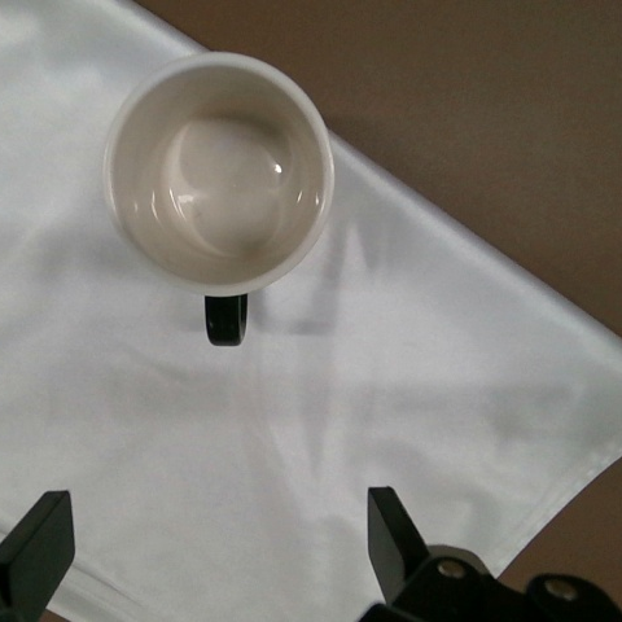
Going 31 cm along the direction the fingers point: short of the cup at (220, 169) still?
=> Nope
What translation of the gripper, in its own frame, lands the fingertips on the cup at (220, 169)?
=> Left 0.7 cm, then up 12.6 cm, then forward 13.4 cm
